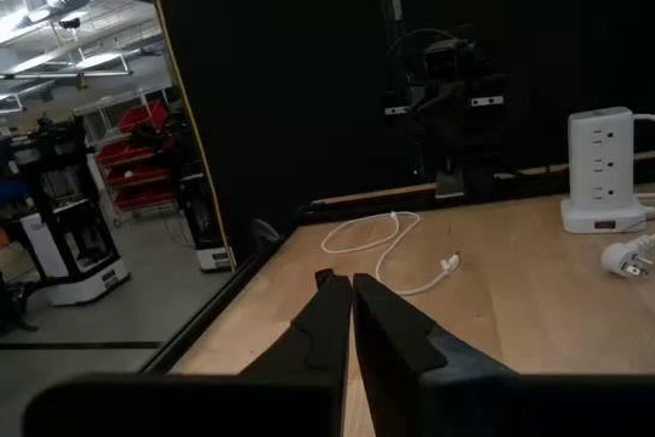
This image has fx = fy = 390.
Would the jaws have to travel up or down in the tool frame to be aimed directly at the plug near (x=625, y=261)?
For pointing at the plug near (x=625, y=261), the required vertical shift in the gripper frame is down.

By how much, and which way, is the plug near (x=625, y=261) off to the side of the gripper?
For the plug near (x=625, y=261): 0.308 meters to the right.

